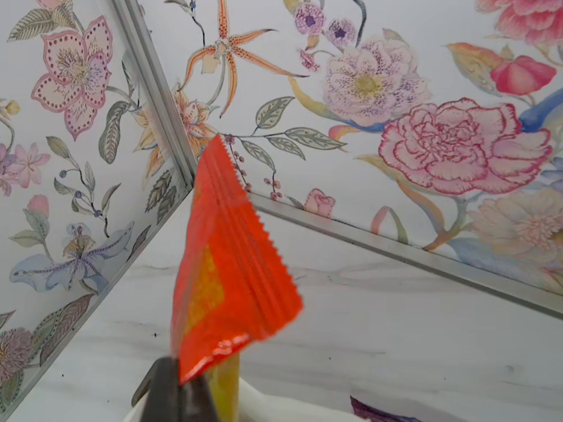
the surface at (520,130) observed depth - 46.0 centimeters
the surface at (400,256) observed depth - 61.7 centimeters
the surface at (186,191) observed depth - 79.3 centimeters
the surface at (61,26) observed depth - 45.5 centimeters
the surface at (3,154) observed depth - 43.3 centimeters
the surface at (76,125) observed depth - 52.3 centimeters
